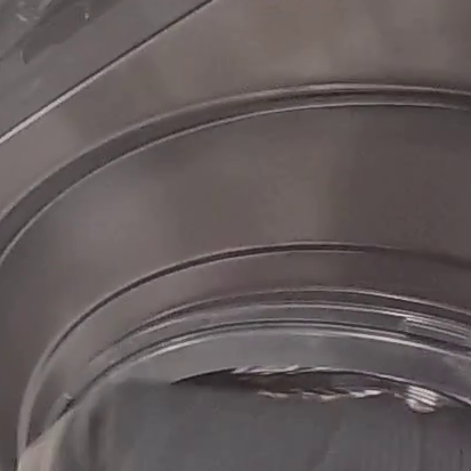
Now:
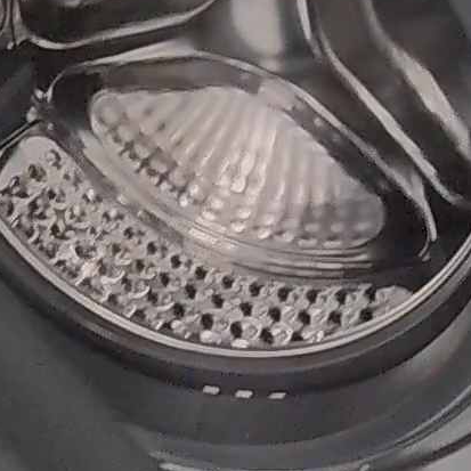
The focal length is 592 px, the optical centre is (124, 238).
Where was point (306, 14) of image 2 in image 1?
hidden
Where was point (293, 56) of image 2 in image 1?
hidden
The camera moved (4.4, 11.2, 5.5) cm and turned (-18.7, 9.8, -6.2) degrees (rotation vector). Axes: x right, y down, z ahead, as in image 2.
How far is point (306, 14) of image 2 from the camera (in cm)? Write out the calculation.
Same point in image 1: hidden, so can't triangulate
Depth by eye ≈ 42.2 cm
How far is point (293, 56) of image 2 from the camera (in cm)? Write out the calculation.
Same point in image 1: hidden, so can't triangulate
Depth by eye ≈ 44.8 cm
